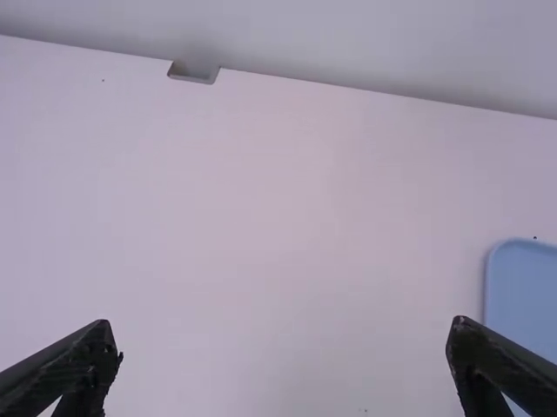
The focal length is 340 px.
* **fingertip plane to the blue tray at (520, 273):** 19.1 centimetres.
